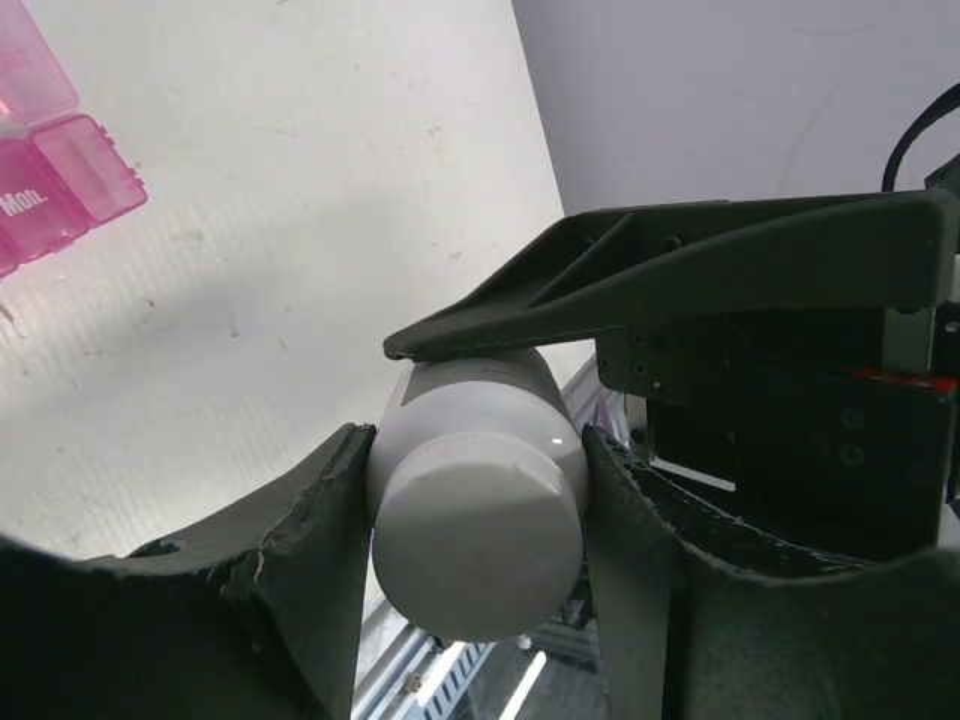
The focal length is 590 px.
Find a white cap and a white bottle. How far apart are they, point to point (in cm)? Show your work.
White cap: pixel (477, 536), depth ~ 10.5 cm
White bottle: pixel (477, 464), depth ~ 10.2 cm
Gap in the image plane ~ 1.3 cm
Depth gap = 10.5 - 10.2 = 0.3 cm
Straight-line distance = sqrt(gap in the image plane**2 + depth gap**2) = sqrt(1.3**2 + 0.3**2) = 1.3 cm
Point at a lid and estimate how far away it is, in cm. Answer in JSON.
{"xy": [38, 90], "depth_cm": 21.6}
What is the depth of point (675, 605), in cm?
7.4
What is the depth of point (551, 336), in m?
0.14
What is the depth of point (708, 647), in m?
0.06
